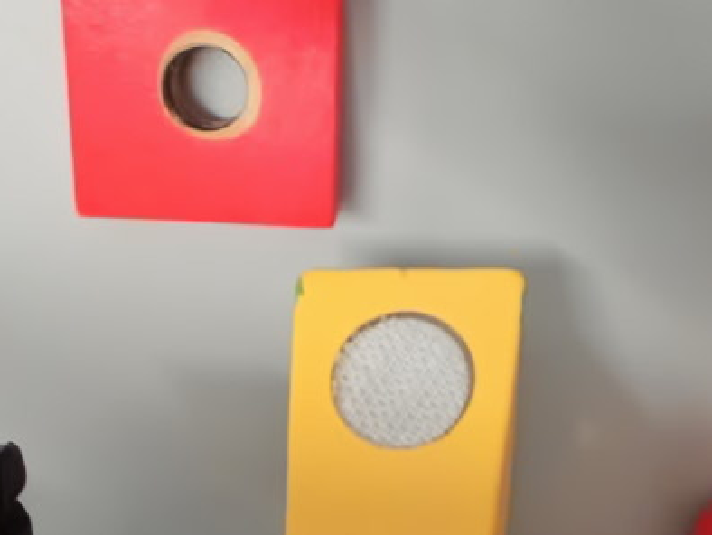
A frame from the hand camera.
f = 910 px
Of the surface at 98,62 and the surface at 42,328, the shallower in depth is the surface at 98,62.
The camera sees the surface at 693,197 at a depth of 12.7 cm.
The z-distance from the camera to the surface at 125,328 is 14.0 cm.
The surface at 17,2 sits 12.6 cm from the camera.
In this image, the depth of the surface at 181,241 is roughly 13.5 cm.
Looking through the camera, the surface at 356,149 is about 12.9 cm away.
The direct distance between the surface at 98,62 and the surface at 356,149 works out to 3.5 cm.
